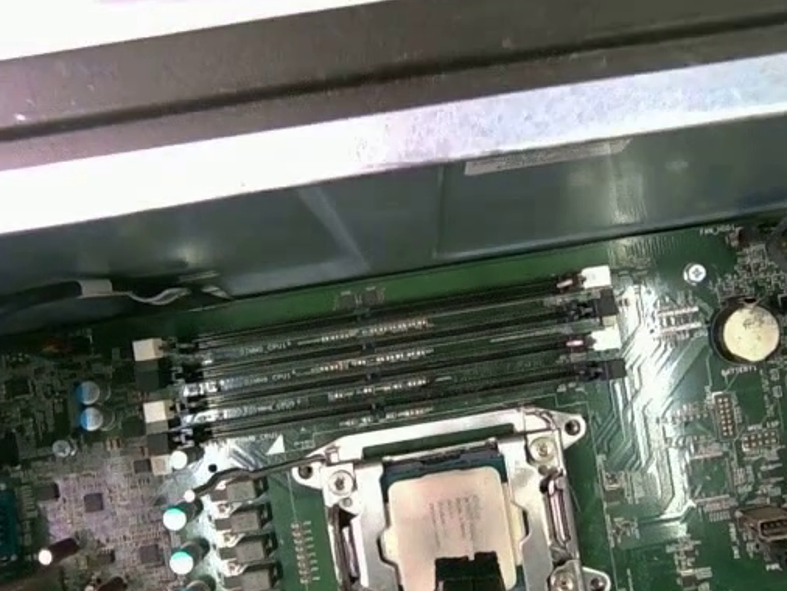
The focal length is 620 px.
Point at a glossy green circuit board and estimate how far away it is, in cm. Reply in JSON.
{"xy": [700, 437], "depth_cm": 21.8}
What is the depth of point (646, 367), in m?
0.218
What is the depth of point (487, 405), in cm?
21.5
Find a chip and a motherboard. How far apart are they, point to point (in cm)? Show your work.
Chip: pixel (454, 514), depth ~ 20.7 cm
Motherboard: pixel (243, 475), depth ~ 21.3 cm
Gap across the image ~ 7.4 cm
Depth gap = 21.3 - 20.7 = 0.6 cm
Total distance = sqrt(gap across the image**2 + depth gap**2) = sqrt(7.4**2 + 0.6**2) = 7.4 cm
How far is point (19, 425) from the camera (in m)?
0.214
